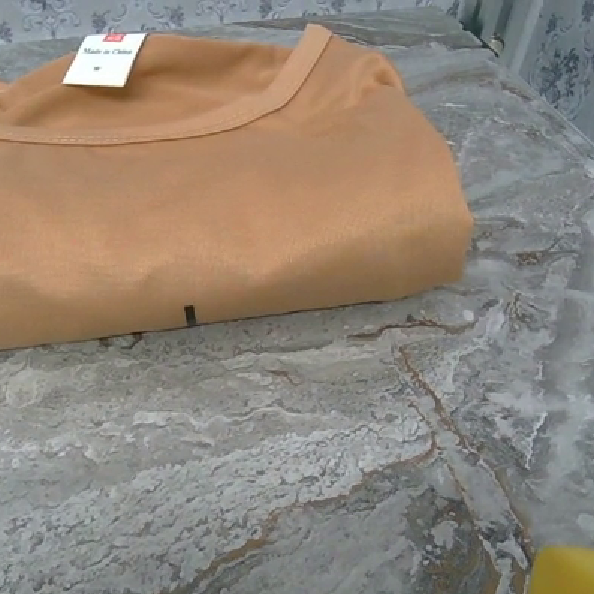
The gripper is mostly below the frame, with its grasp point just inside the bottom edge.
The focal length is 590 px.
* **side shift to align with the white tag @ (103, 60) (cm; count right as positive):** -5.1
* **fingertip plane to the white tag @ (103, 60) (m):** 0.183
